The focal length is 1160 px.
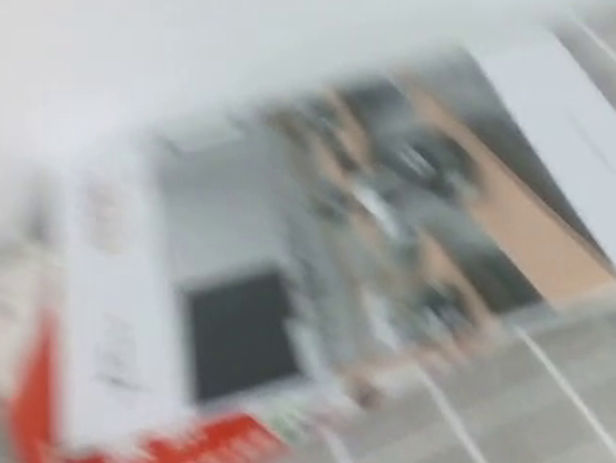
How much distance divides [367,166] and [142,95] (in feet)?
0.407

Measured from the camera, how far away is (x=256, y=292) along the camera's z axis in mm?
551

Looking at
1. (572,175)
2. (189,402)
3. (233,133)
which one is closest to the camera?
(189,402)

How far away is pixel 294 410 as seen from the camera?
494 millimetres

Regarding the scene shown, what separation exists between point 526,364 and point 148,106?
24.5 cm

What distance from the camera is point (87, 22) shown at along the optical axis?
0.580 meters

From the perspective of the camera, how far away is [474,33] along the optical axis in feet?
2.195

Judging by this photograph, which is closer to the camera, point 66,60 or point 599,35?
point 66,60

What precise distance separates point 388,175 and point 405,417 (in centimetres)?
15.3

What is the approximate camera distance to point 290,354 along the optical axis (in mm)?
516

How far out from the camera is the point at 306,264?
564 millimetres

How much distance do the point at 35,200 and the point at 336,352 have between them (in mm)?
212

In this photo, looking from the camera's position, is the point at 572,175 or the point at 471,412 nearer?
the point at 471,412

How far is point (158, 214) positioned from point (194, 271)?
0.059 meters

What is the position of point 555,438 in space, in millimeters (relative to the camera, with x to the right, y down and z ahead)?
(103, 86, 480)

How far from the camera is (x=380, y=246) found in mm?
566

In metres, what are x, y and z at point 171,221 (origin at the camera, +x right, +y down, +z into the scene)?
(-0.071, -0.005, 0.607)

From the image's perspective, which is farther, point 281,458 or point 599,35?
point 599,35

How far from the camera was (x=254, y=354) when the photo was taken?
1.700 ft

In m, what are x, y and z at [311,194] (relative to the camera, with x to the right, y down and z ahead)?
(0.002, -0.019, 0.608)

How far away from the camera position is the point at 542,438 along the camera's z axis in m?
0.482

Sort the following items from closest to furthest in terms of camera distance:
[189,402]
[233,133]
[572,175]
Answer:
[189,402] → [572,175] → [233,133]

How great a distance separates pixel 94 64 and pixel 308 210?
131mm
